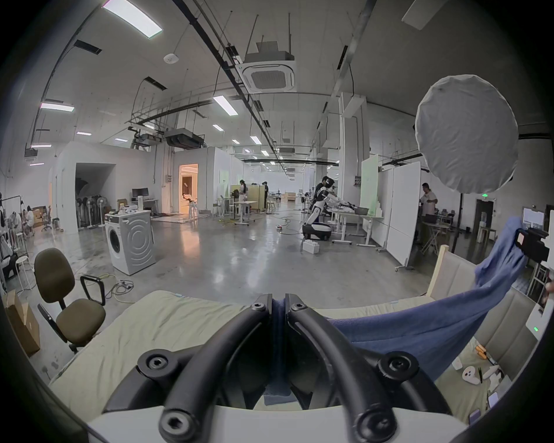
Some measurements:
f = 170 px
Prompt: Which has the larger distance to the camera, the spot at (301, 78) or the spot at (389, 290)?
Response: spot at (301, 78)

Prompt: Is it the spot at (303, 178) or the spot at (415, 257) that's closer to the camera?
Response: spot at (415, 257)

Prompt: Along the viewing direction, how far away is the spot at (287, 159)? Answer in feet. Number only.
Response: 24

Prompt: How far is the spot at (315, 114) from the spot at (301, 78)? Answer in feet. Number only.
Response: 7

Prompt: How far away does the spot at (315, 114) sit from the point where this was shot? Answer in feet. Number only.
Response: 19

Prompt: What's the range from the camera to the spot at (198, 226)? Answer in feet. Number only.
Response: 16

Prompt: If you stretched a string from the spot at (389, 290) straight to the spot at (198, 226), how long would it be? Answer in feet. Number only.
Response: 17

